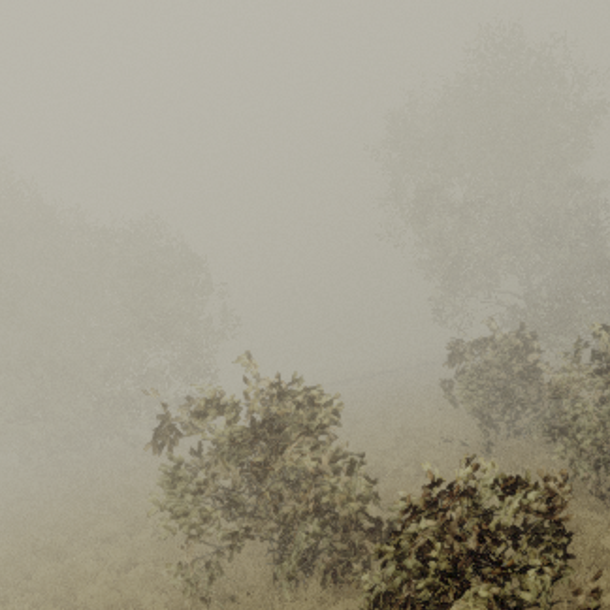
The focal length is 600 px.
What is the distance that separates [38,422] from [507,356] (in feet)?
77.0

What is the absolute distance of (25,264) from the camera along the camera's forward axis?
31.2 m

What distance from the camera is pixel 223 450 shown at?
8947 mm

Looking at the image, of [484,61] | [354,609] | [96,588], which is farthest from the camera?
[484,61]

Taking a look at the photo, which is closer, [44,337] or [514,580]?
[514,580]

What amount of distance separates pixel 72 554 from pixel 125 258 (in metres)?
18.7

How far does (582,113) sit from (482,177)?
5922 millimetres

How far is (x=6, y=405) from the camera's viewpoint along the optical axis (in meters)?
29.2

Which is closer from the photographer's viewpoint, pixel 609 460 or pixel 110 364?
pixel 609 460

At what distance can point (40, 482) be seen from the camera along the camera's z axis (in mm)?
26413

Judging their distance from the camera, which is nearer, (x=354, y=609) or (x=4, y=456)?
(x=354, y=609)

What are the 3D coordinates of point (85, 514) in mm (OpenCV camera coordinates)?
(-5820, 5584, 16858)

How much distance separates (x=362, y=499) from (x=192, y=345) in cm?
2212

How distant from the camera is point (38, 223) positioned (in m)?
30.7

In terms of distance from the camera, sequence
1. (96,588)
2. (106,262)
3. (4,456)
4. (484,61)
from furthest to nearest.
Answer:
(4,456), (106,262), (484,61), (96,588)

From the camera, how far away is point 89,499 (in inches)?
828

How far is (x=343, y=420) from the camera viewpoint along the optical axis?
27259 mm

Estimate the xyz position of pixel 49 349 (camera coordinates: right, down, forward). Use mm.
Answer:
(-12213, 2055, 30031)

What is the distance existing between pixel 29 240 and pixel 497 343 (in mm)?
23380

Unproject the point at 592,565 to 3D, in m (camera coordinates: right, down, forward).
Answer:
(4.16, 3.74, 8.65)

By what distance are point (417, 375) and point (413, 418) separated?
849 inches

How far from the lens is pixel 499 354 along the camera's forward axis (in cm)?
1570

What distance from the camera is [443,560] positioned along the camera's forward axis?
5.33 meters
